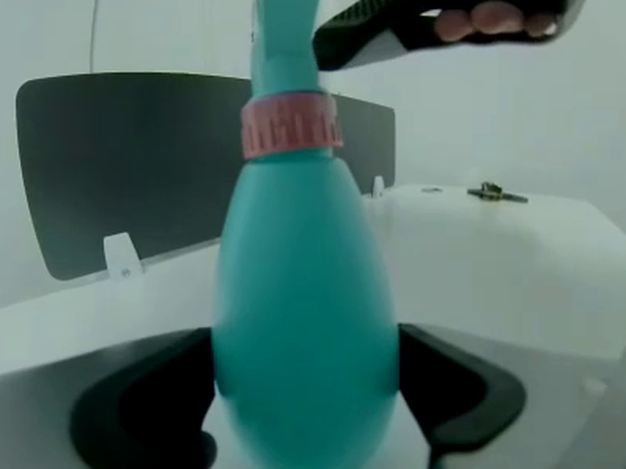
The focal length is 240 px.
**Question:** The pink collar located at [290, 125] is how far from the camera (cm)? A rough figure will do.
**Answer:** Roughly 7 cm.

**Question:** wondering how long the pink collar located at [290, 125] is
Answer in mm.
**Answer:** I'd guess 32 mm.

